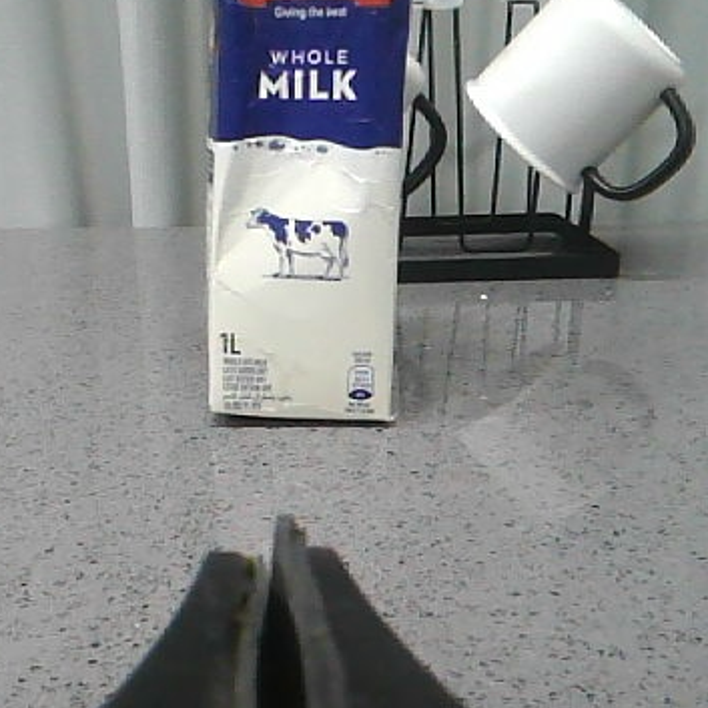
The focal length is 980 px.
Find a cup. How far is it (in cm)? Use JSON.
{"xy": [586, 73], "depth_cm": 52.8}
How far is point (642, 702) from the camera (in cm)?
24.1
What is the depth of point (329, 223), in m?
0.37
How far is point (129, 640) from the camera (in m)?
0.27
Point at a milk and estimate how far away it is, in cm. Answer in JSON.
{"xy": [309, 25], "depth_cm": 34.6}
